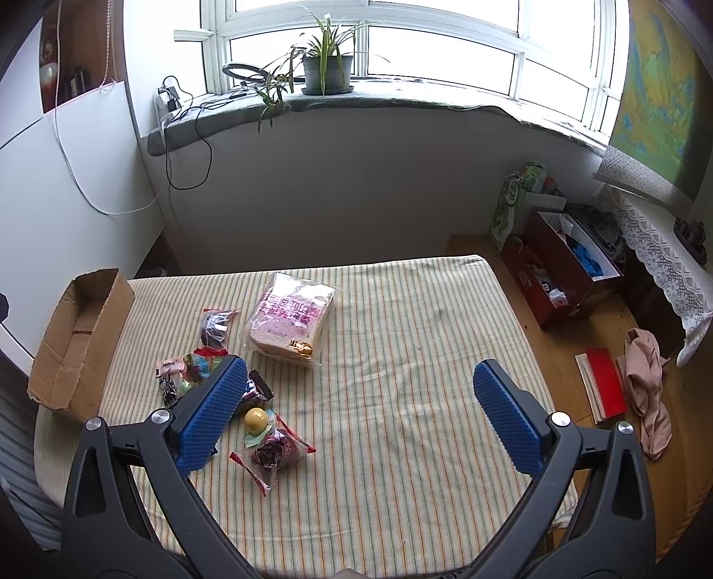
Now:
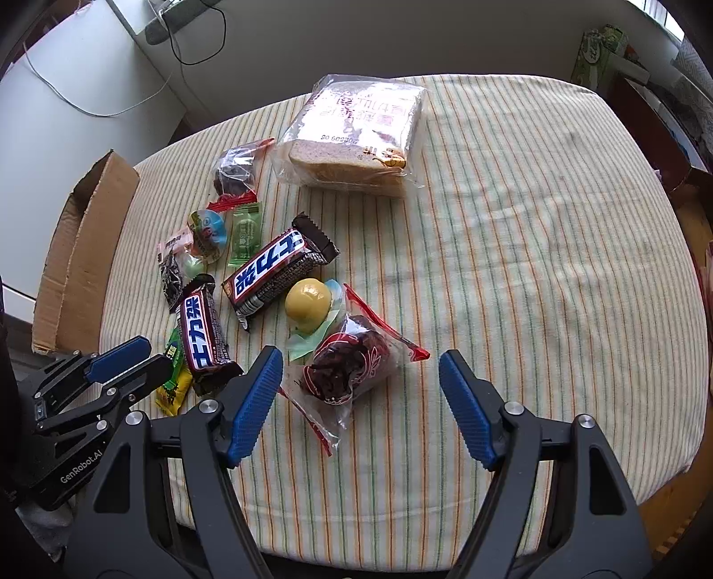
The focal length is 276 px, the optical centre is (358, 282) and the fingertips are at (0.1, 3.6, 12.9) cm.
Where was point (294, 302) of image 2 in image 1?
[249, 418]
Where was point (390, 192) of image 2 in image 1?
[304, 365]
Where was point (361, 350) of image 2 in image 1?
[281, 444]
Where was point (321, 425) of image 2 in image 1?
[260, 479]
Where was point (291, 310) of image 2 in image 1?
[247, 422]
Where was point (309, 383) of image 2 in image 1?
[255, 457]
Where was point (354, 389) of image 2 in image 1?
[278, 462]
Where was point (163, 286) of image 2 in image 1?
[162, 393]
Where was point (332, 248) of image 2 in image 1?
[270, 393]
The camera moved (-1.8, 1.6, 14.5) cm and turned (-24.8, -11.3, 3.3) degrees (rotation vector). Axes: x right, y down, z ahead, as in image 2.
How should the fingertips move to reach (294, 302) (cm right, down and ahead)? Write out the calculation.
Same point in image 1: (249, 418)
Lens distortion: too large to triangulate
Depth by eye ≈ 14.2 cm
Right of the camera = (x − centre x) × depth / focal length = (294 − 358) × 14.2 / 276 = -3.3 cm
Down from the camera = (y − centre y) × depth / focal length = (302 − 282) × 14.2 / 276 = 1.0 cm
Offset = (right, down, depth) − fingertips = (-3.3, 1.0, 14.2) − (0.1, 3.6, 12.9) = (-3.4, -2.6, 1.3) cm
Between the fingers? no
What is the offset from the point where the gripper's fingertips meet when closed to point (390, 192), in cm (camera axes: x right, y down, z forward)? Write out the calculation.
Same point in image 1: (304, 365)
Lens distortion: too large to triangulate
Depth by eye ≈ 15.9 cm
Right of the camera ≈ 2.0 cm
Down from the camera ≈ -5.4 cm
Offset = (right, down, depth) − fingertips = (2.0, -5.4, 15.9) − (0.1, 3.6, 12.9) = (1.9, -9.0, 3.0) cm
Between the fingers? no
